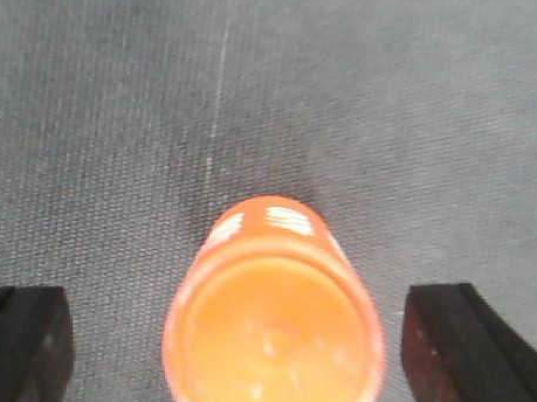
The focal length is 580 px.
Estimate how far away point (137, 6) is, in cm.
19.1
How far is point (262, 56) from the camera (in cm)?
19.0
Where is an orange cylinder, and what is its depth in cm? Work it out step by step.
Position in the image: (274, 352)
Edge pixels: (172, 395), (360, 279)
Apparent span = sqrt((360 - 172)**2 + (395 - 279)**2) = 221 px
Real span ~ 4.6 cm
Depth = focal length * real span / apparent span = 580 * 4.6 / 221 = 12.1 cm
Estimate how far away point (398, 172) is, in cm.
18.7
